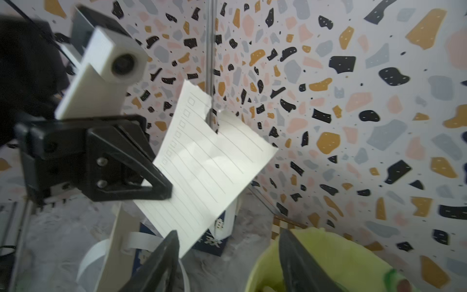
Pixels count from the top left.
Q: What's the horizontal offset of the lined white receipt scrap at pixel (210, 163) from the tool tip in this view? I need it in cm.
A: left 1.7 cm
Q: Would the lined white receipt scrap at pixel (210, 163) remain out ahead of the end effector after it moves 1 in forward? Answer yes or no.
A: yes
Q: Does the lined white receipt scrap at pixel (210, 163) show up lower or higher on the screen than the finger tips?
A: higher
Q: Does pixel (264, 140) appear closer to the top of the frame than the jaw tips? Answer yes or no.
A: yes
